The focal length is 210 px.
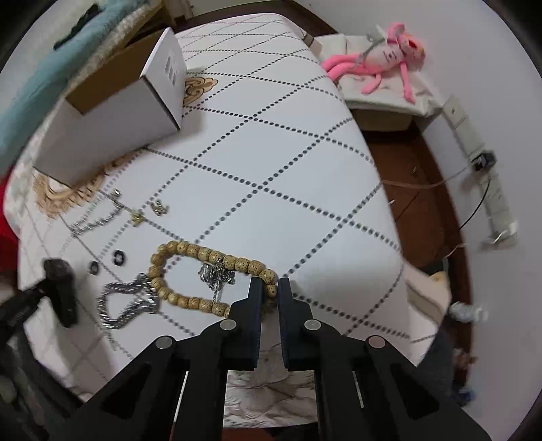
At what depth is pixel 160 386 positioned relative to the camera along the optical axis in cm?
4.1

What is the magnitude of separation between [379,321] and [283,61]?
0.256 metres

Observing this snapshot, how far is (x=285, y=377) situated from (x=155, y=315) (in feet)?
0.329

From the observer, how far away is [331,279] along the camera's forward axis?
124 millimetres

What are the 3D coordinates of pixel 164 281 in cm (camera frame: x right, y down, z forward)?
(-7.4, 3.6, 13.2)

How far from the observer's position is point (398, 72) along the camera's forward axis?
42.2 cm

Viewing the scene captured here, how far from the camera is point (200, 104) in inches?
6.53

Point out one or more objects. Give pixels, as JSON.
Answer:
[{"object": "small silver chain", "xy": [217, 275]}, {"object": "wooden bead bracelet", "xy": [203, 253]}]

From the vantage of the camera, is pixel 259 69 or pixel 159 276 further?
pixel 259 69

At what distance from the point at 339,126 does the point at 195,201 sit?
0.414ft

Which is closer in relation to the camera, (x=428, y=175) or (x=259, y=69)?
(x=259, y=69)

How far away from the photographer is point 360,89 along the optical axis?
1.449ft

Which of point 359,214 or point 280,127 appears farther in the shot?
point 280,127

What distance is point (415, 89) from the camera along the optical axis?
410 mm

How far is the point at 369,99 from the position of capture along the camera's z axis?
429 mm

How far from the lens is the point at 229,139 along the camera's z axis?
152 mm

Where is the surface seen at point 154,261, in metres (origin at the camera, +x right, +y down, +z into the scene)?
(-0.081, 0.022, 0.131)

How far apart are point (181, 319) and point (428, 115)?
75.1 cm
